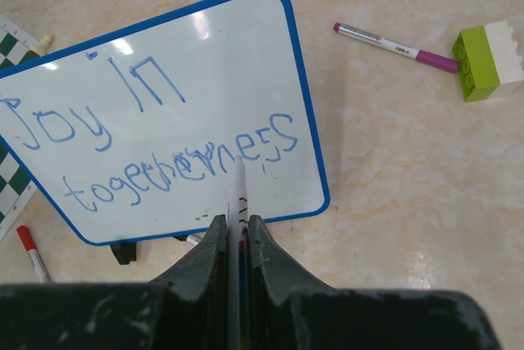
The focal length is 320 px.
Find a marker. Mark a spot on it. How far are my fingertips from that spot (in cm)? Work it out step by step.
Where the fingertips would meet: pixel (241, 220), depth ≈ 14.9 cm
Marker: pixel (426, 57), depth ≈ 33.1 cm
Forward = object depth − fingertip depth = 33.1 − 14.9 = 18.2 cm
Right of the fingertips ≈ 19.1 cm
Down from the fingertips ≈ -14.7 cm
Distance = √(forward² + right² + down²) = √(18.2² + 19.1² + (-14.7)²) = 30.2 cm
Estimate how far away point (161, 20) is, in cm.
22.7
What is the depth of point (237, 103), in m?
0.26
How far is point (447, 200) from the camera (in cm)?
30.4
